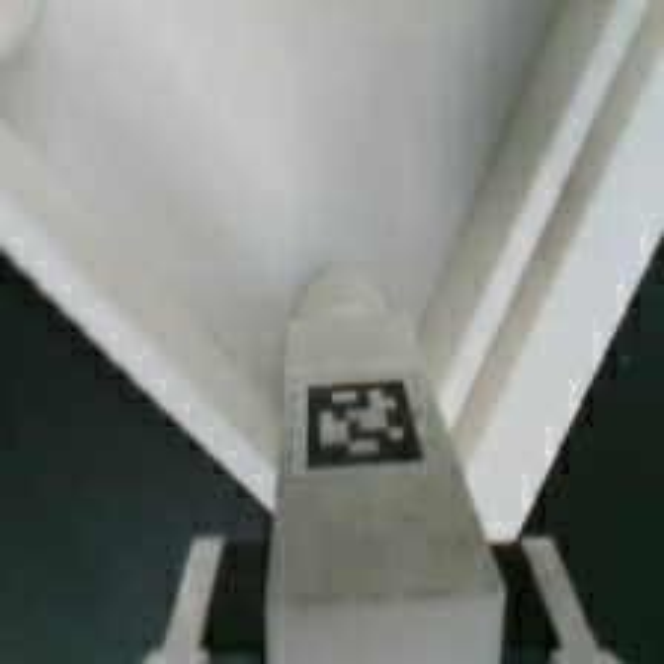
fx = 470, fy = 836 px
**Question:** So how far away from us is the spot at pixel <333, 466> in this picture? (Unit: inches) Just the number.
**Answer:** 2.9

**Question:** So how far away from us is the spot at pixel <523, 102> in this picture? (Unit: inches) Just the number.
**Answer:** 5.5

**Question:** Let me know the depth of the spot at pixel <208, 374>. (Unit: inches) Just the number.
**Answer:** 5.1

**Question:** Using depth, how far is the spot at pixel <582, 532> from the spot at pixel <386, 419>? (Unit: inches) Just the number.
**Answer:** 4.9

